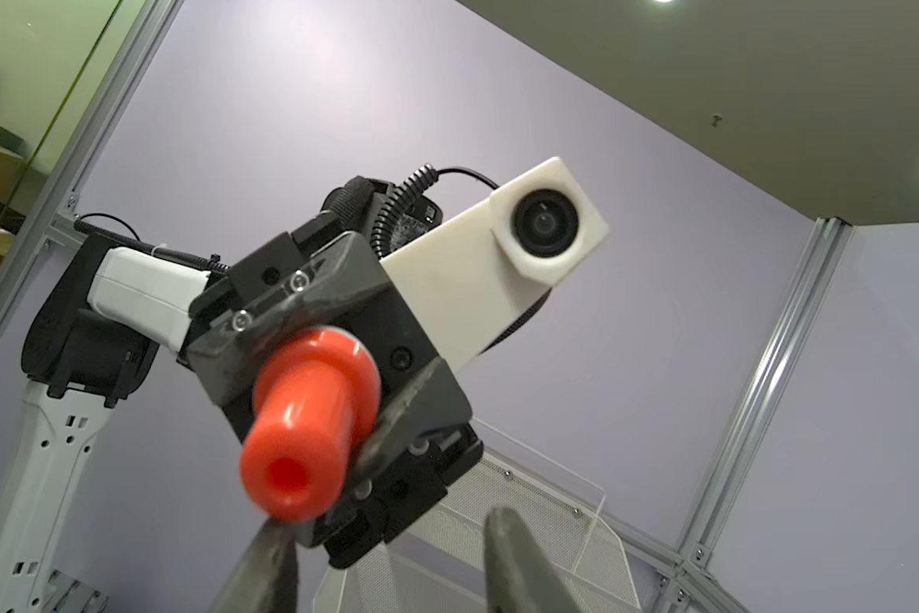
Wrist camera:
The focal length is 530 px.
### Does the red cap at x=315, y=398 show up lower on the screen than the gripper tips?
no

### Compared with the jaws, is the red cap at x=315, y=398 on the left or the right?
left

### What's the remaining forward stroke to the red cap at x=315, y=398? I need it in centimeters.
about 0.8 centimeters

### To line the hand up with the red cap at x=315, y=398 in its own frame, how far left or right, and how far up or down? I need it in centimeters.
left by 1.3 centimeters / up by 2.4 centimeters

